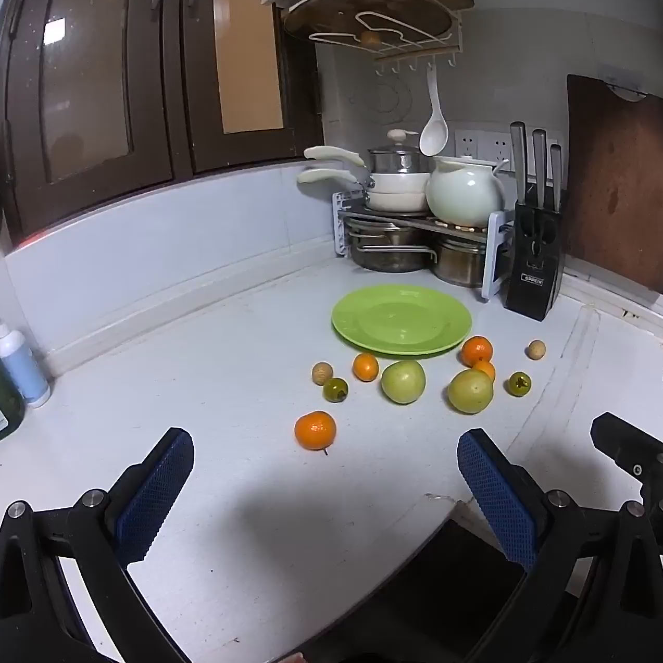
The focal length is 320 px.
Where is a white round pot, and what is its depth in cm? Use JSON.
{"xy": [463, 186], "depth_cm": 46.9}
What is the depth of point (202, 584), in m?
0.19
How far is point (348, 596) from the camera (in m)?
0.18
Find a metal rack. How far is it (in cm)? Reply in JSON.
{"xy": [348, 205], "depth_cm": 72.4}
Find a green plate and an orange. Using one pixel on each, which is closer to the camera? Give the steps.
Green plate: pixel (385, 318), depth ≈ 51.3 cm
Orange: pixel (316, 428), depth ≈ 29.4 cm
Comparison: 29.4 < 51.3
Closer to the camera: orange
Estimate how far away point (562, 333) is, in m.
0.44
